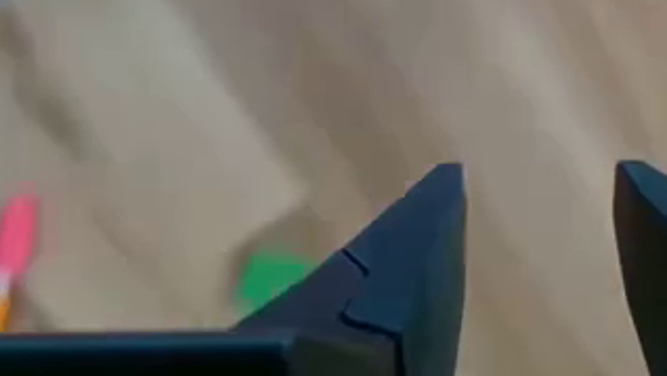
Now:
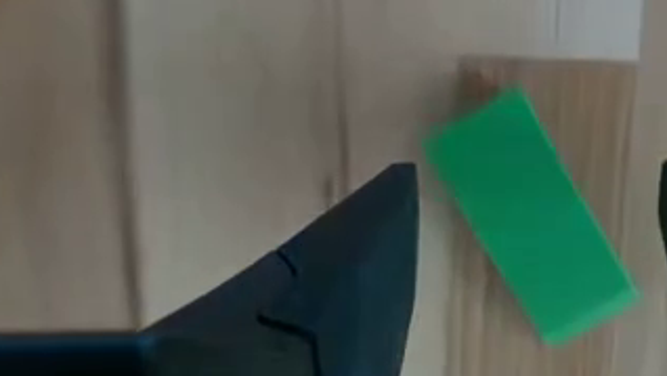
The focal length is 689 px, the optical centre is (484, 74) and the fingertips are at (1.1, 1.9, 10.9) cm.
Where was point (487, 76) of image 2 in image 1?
[245, 245]
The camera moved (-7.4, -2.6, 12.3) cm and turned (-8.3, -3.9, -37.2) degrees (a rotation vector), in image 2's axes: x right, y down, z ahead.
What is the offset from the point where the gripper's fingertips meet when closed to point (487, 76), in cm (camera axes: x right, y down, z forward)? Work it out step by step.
Match in image 1: (245, 245)
Lens distortion: small
With the camera's turn undone = (245, 245) rotated by (8.3, 3.9, 37.2) degrees = (273, -12)
Shift in x = 273 - 487 = -214 px
Pixels from centre = 273 - 484 = -211 px
Depth = (focal length × move right - pixels from centre × move ahead) / shift = (689 × (-7.4) - (-211) × 12.3) / (-214) = (-5098.6 - (-2595.3)) / (-214) = -2503.3 / (-214) = 11.7 cm
Right of the camera = (x - centre x) × depth / focal length = (487 - 484) × 11.7 / 689 = 0.1 cm
Down from the camera = (y - centre y) × depth / focal length = (76 - 74) × 11.7 / 689 = 0.0 cm
Offset = (right, down, depth) - fingertips = (0.1, 0.0, 11.7) - (1.1, 1.9, 10.9) = (-1.0, -1.9, 0.8) cm
Between the fingers? maybe
